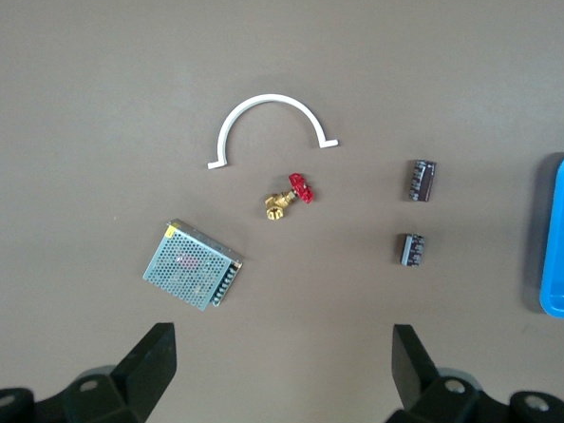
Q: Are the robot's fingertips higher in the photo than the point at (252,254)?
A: nope
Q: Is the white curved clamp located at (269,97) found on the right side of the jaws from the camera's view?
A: nope
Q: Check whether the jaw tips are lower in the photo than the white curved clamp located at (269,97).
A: yep
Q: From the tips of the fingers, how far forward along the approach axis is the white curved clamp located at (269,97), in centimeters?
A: 40.0 centimeters
